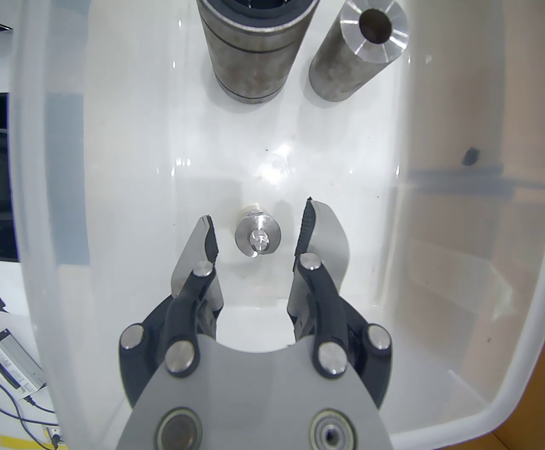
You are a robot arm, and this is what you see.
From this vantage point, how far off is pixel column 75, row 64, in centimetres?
12.3 cm
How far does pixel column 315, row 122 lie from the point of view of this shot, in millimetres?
147 mm
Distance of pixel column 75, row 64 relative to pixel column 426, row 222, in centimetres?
25.9 cm
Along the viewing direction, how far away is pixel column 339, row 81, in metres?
0.117 m
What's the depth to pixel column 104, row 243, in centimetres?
14.5 cm
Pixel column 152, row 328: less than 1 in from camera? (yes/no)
no
